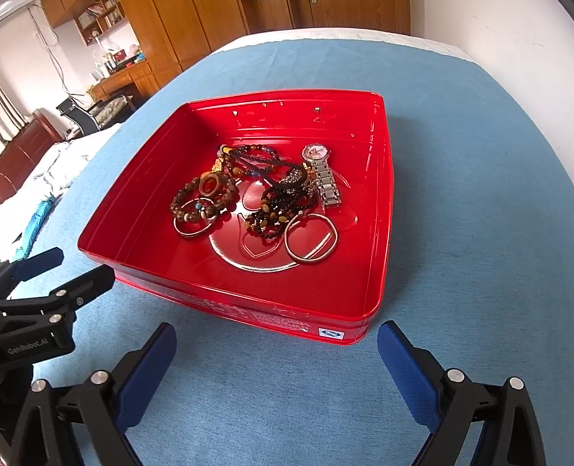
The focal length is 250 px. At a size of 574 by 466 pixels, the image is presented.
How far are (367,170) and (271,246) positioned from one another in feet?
0.424

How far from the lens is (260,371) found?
0.153m

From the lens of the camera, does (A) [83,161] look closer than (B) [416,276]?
No

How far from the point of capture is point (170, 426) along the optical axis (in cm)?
13.1

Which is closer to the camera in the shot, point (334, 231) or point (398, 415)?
point (398, 415)

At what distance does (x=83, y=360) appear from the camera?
16.6cm

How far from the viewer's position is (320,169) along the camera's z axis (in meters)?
0.244

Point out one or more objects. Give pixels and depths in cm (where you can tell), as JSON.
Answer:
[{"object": "white wall", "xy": [543, 35]}, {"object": "silver bangle", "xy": [312, 239]}, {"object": "dark bead necklace", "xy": [252, 154]}, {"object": "red tin tray", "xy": [379, 203]}, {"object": "silver watch", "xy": [324, 174], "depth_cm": 23.8}, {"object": "brown bead bracelet", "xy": [183, 203]}]

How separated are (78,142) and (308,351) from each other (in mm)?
2442

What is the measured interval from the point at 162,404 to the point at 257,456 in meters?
0.083

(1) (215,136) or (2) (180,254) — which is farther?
(1) (215,136)

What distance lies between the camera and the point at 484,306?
0.488ft

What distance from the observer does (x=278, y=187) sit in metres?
0.228

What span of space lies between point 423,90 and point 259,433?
1.759ft

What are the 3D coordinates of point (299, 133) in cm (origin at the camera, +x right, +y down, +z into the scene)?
(1.6, -12.1, 28.9)

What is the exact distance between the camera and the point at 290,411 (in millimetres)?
134

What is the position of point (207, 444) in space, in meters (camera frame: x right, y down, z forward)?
(-0.055, 0.147, 0.123)

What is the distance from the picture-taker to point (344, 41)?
603mm
